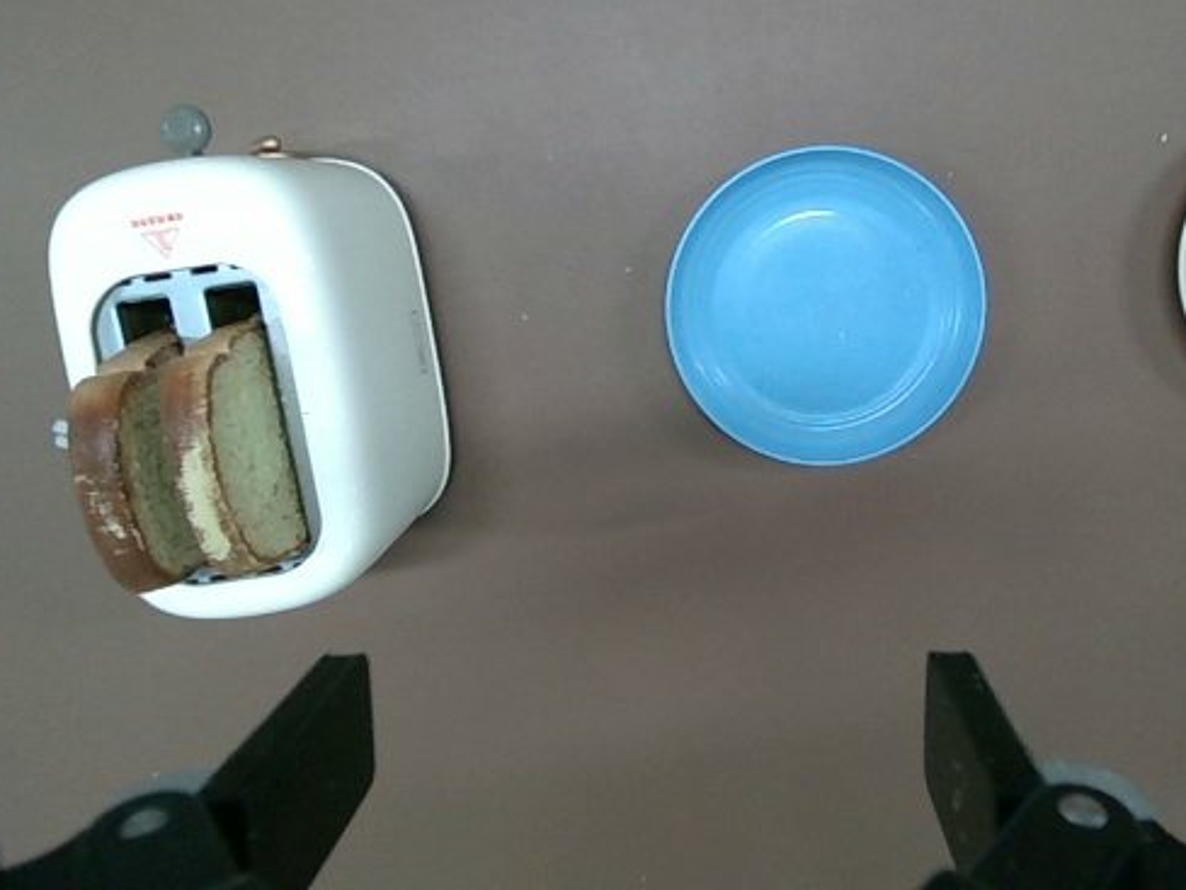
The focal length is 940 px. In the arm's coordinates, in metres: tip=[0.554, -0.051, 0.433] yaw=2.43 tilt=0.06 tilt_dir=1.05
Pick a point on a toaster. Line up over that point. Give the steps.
Toaster: at (195, 241)
Spot straight below the gripper: (687, 318)
Error right in the picture ≈ -0.224 m
Error up in the picture ≈ 0.063 m
Picture right, in the arm's axes = (cos(yaw), sin(yaw)) = (cos(2.43), sin(2.43)) = (-0.757, 0.653)
Picture up, in the arm's axes = (-sin(yaw), cos(yaw)) = (-0.653, -0.757)
Move = error right · picture right + error up · picture up = -0.224 · (-0.757, 0.653) + 0.063 · (-0.653, -0.757) = (0.128, -0.194) m
Target = tip + move = (0.554, -0.051) + (0.128, -0.194) = (0.682, -0.245) m
Distance to move = √(0.128² + (-0.194)²) = 0.232 m
Lined up before the move (within 0.02 m)? 0.232 ≥ 0.02, so no
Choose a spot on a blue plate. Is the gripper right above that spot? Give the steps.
Blue plate: at (825, 294)
Spot straight below the gripper: (687, 318)
Error right in the picture ≈ 0.087 m
Error up in the picture ≈ 0.012 m
Picture right, in the arm's axes = (cos(yaw), sin(yaw)) = (cos(2.43), sin(2.43)) = (-0.757, 0.653)
Picture up, in the arm's axes = (-sin(yaw), cos(yaw)) = (-0.653, -0.757)
Move = error right · picture right + error up · picture up = 0.087 · (-0.757, 0.653) + 0.012 · (-0.653, -0.757) = (-0.074, 0.048) m
Target = tip + move = (0.554, -0.051) + (-0.074, 0.048) = (0.480, -0.003) m
Distance to move = √((-0.074)² + 0.048²) = 0.088 m
Lined up (within 0.02 m)? 0.088 ≥ 0.02, so no
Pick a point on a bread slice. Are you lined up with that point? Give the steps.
Bread slice: at (124, 478)
Spot straight below the gripper: (687, 318)
Error right in the picture ≈ -0.231 m
Error up in the picture ≈ -0.032 m
Picture right, in the arm's axes = (cos(yaw), sin(yaw)) = (cos(2.43), sin(2.43)) = (-0.757, 0.653)
Picture up, in the arm's axes = (-sin(yaw), cos(yaw)) = (-0.653, -0.757)
Move = error right · picture right + error up · picture up = -0.231 · (-0.757, 0.653) + (-0.032) · (-0.653, -0.757) = (0.196, -0.127) m
Target = tip + move = (0.554, -0.051) + (0.196, -0.127) = (0.750, -0.178) m
Distance to move = √(0.196² + (-0.127)²) = 0.234 m
Lined up (within 0.02 m)? 0.234 ≥ 0.02, so no
